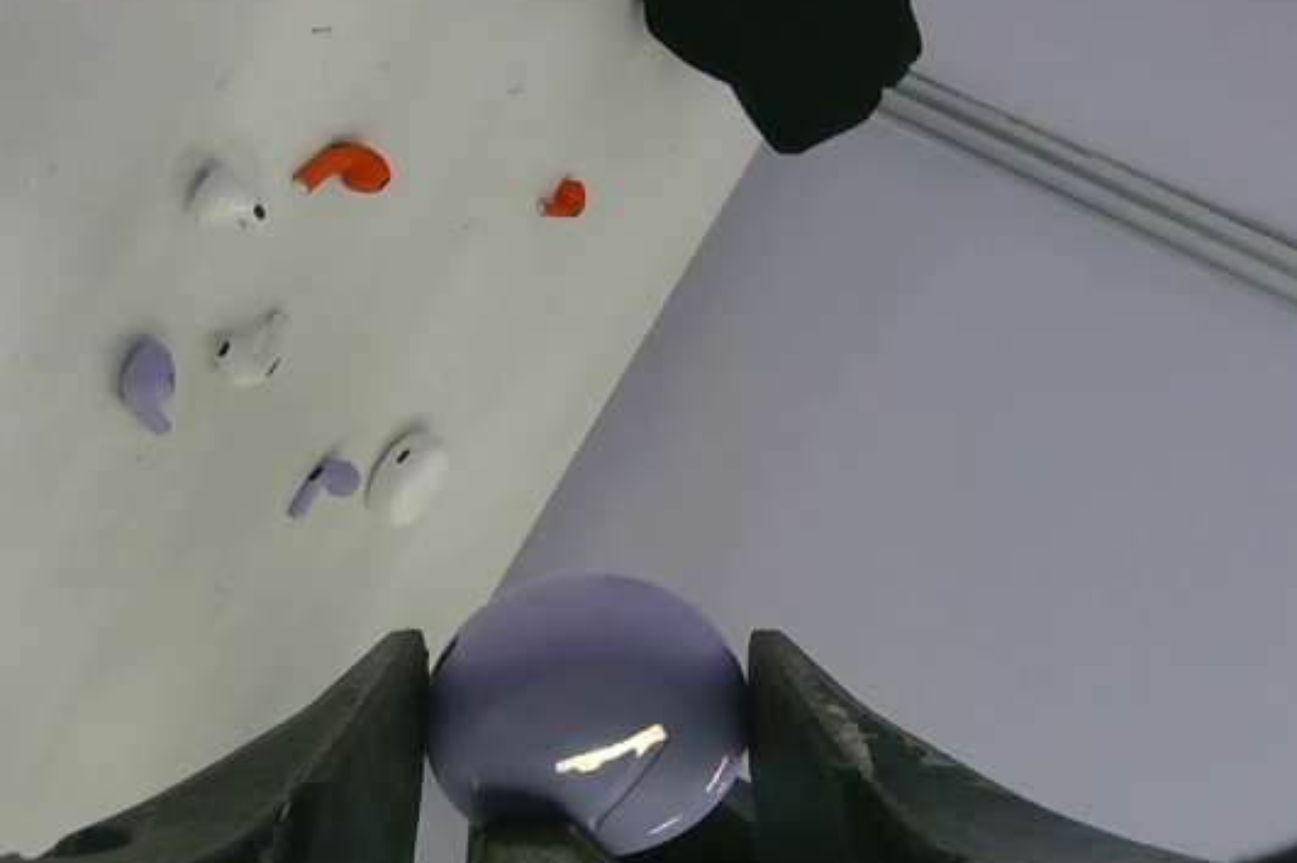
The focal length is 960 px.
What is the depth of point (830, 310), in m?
0.816
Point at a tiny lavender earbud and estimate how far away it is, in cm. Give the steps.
Pixel: (149, 364)
Opposite edges: (147, 337), (147, 427)
Span in the image = 427 - 337 = 90 px
Physical span ≈ 2.7 cm
Distance from the camera = focal length · physical span / span in the image = 960 · 2.7 / 90 = 28.8 cm
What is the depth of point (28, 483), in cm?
25.4
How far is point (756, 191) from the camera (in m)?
0.838
